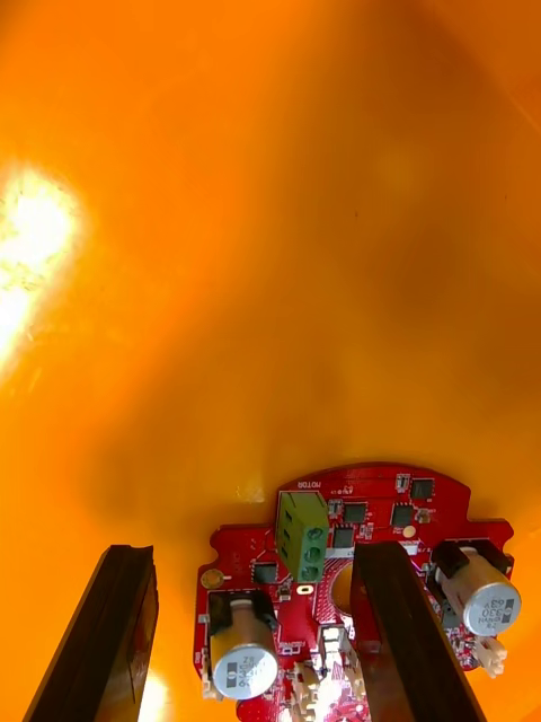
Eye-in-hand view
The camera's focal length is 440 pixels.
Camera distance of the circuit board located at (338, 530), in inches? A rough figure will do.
5 in
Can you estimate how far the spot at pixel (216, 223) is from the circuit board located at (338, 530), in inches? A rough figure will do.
3 in
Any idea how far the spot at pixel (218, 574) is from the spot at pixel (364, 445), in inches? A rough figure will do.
2 in
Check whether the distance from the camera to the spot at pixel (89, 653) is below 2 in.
no
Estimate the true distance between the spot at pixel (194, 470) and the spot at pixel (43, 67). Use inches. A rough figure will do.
3 in
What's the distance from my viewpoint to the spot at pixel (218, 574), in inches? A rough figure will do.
4 in
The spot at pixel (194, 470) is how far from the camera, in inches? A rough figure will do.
4 in
